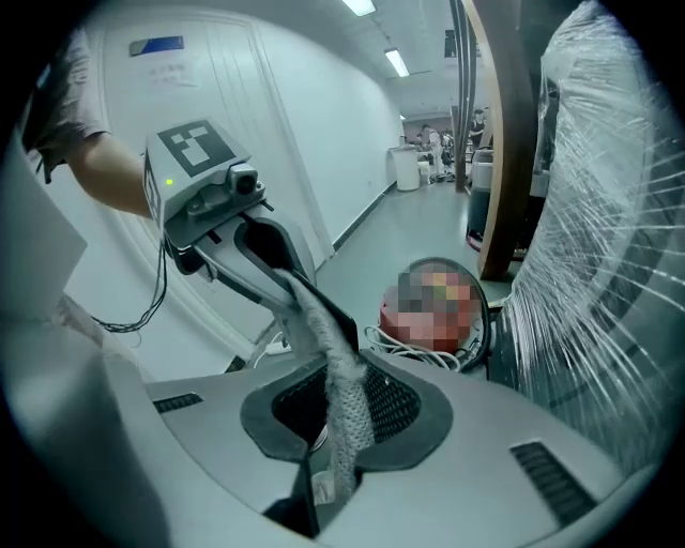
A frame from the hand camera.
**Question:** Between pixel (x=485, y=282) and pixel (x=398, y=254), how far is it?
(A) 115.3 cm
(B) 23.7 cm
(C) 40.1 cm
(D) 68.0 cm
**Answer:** D

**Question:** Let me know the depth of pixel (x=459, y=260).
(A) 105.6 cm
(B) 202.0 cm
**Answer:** A

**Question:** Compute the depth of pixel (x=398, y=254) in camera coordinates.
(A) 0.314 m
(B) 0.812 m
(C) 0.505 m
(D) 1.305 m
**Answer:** D

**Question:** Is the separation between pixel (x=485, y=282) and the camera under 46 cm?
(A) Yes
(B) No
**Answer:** B

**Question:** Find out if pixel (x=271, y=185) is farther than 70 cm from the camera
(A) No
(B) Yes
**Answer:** B

